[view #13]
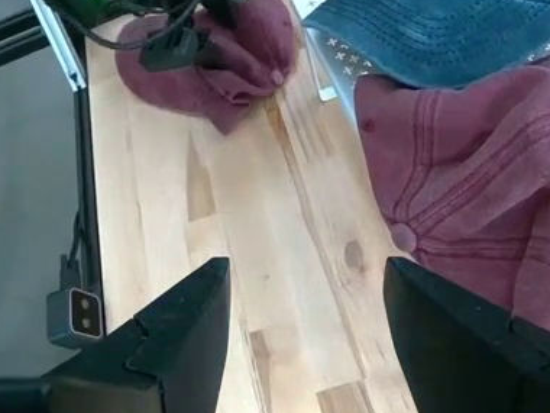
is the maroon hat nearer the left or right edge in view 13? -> right
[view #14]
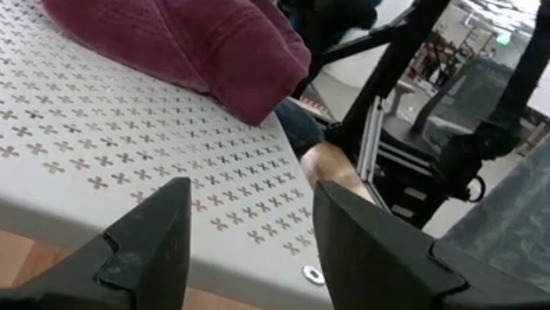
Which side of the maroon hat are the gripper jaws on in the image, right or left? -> right
